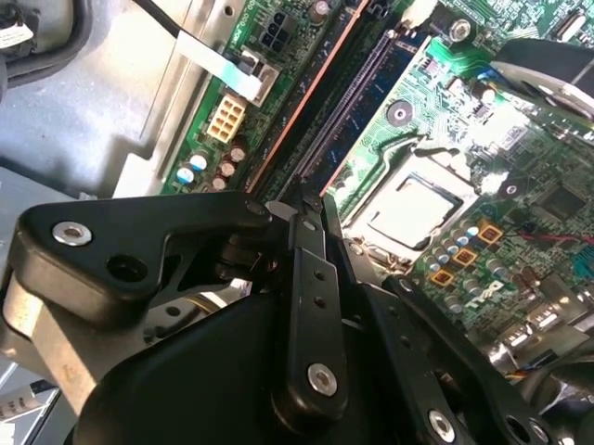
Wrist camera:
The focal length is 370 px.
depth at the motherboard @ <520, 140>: 6.9 inches
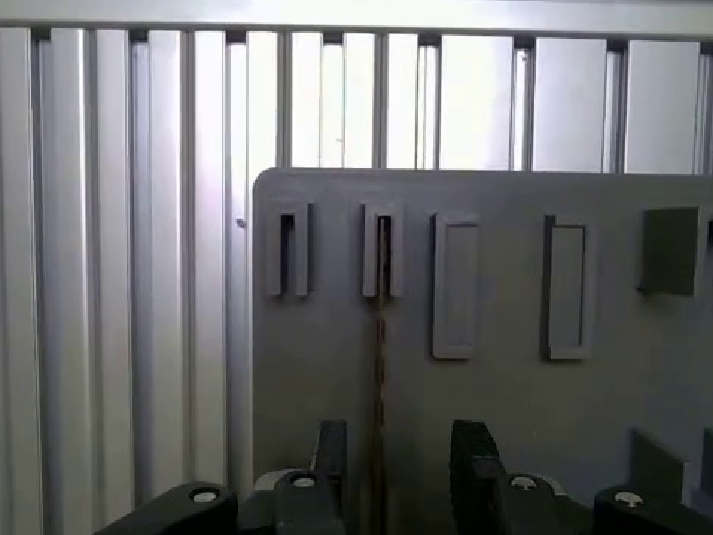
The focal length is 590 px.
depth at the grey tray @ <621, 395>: 9.7 inches
